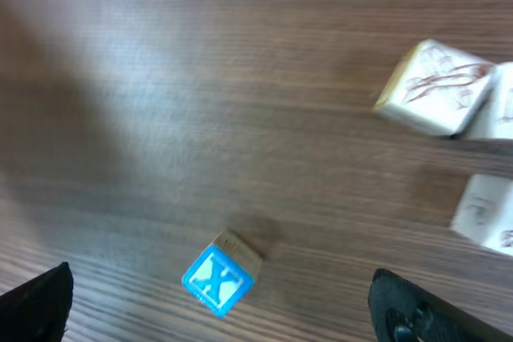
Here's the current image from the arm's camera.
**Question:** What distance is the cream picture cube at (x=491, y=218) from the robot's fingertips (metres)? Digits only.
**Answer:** 0.120

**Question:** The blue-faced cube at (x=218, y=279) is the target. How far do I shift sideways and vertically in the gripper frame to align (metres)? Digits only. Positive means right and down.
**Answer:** (-0.001, 0.046)

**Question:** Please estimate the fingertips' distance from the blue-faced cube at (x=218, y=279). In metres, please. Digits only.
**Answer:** 0.067

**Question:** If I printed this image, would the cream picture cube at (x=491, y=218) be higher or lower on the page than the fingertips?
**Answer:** higher

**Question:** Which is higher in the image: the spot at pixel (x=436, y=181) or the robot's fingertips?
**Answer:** the spot at pixel (x=436, y=181)

